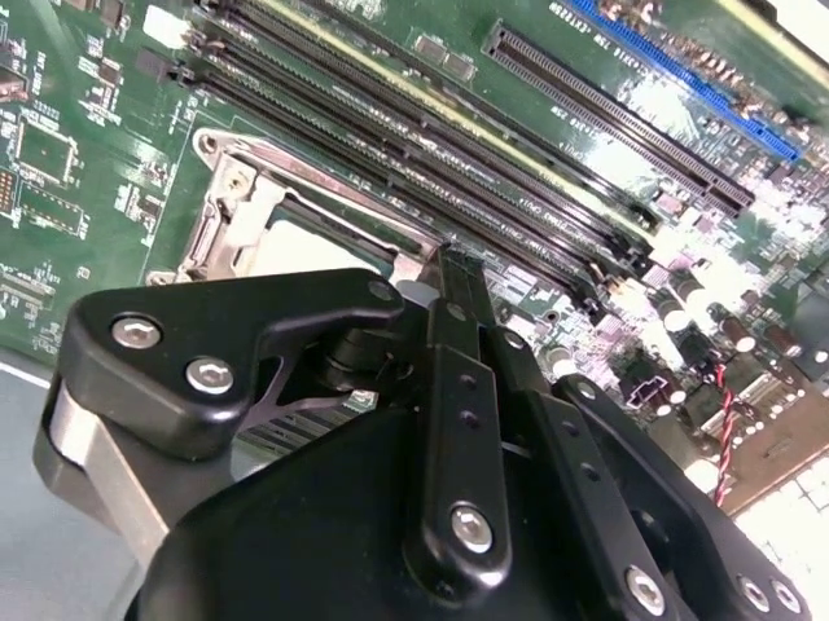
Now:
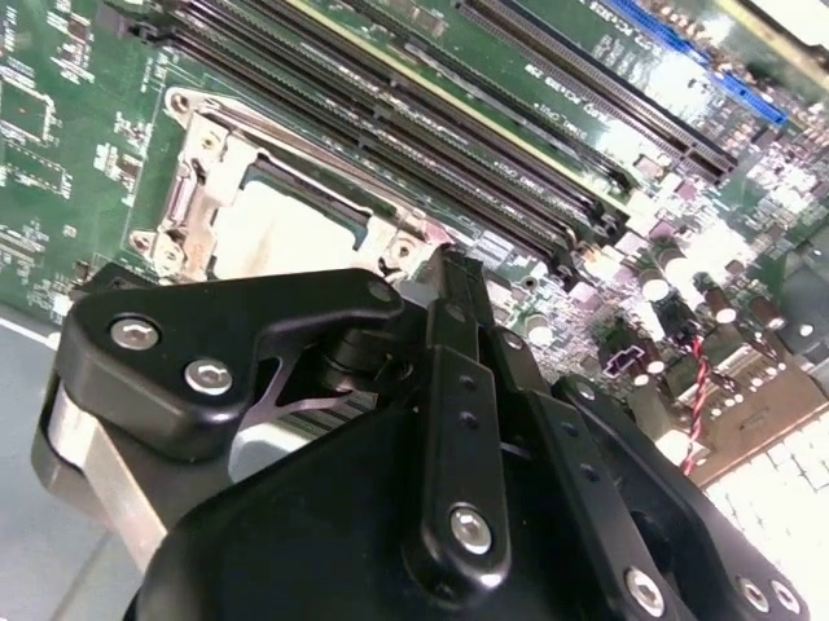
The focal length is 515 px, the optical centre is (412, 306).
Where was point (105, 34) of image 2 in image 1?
[139, 78]
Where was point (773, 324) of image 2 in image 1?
[791, 351]
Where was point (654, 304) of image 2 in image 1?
[673, 335]
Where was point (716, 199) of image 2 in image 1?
[732, 232]
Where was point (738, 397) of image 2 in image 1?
[759, 425]
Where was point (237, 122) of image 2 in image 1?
[266, 162]
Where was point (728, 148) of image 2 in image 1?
[743, 183]
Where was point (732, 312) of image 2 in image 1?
[751, 340]
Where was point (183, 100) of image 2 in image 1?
[210, 141]
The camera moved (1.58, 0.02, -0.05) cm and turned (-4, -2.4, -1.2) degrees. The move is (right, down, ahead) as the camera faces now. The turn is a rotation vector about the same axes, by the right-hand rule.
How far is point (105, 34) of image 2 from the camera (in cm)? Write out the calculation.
Match in image 1: (139, 78)
Lens distortion: small
Corrected for the turn = (139, 78) rotated by (4, 2.4, 1.2) degrees = (163, 33)
Shift in x = 163 - 105 = 58 px
Pixels from centre = 163 - 412 = -249 px
Depth = (focal length * move right - pixels from centre * move ahead) / shift = (515 * 1.58 - (-249) * (-0.05)) / 58 = (813.7 - 12.45) / 58 = 801.25 / 58 = 13.8 cm
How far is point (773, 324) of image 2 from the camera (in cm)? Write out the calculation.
Match in image 1: (791, 351)
Lens distortion: small
Corrected for the turn = (791, 351) rotated by (4, 2.4, 1.2) degrees = (823, 324)
Shift in x = 823 - 773 = 50 px
Pixels from centre = 823 - 412 = 411 px
Depth = (focal length * move right - pixels from centre * move ahead) / shift = (515 * 1.58 - 411 * (-0.05)) / 50 = (813.7 - (-20.55)) / 50 = 834.25 / 50 = 16.7 cm
